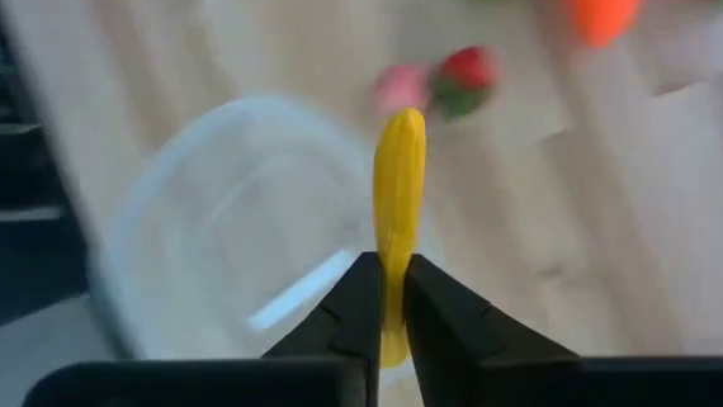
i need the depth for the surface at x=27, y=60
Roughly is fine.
Approx. 29 centimetres.
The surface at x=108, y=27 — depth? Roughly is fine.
Approx. 28 centimetres.
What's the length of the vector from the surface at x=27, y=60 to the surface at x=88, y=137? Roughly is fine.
Approx. 7 centimetres.
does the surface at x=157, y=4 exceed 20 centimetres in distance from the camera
Yes.
